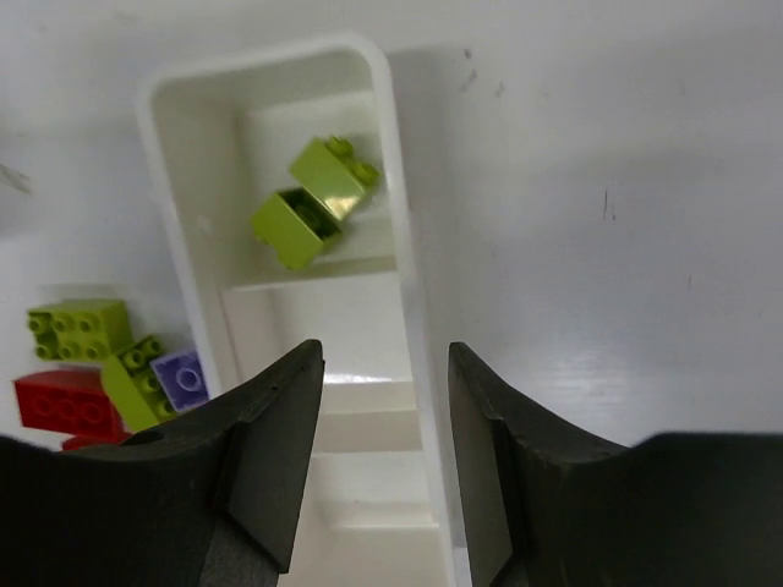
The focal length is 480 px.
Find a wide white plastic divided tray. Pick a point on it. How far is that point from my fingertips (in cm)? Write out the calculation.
Where the fingertips would meet: at (383, 351), depth ≈ 14.9 cm
Wide white plastic divided tray: at (226, 122), depth ≈ 22.7 cm
Ahead = object depth - fingertip depth = 22.7 - 14.9 = 7.8 cm
Right of the fingertips ≈ -7.7 cm
Down from the fingertips ≈ -9.8 cm
Distance = √(ahead² + right² + down²) = √(7.8² + (-7.7)² + (-9.8)²) = 14.7 cm
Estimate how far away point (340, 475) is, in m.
0.284
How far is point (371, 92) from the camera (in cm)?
22.1
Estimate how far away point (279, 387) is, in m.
0.103
